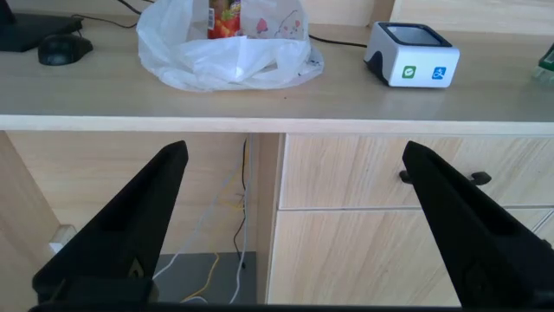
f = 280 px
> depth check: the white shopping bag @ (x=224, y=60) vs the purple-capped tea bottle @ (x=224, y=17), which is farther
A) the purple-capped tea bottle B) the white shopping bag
A
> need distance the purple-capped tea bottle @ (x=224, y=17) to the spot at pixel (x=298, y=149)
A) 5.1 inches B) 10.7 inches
B
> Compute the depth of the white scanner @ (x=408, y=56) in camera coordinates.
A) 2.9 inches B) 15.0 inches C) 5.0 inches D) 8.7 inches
B
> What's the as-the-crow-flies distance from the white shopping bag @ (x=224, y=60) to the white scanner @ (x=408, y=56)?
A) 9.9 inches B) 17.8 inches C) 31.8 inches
A
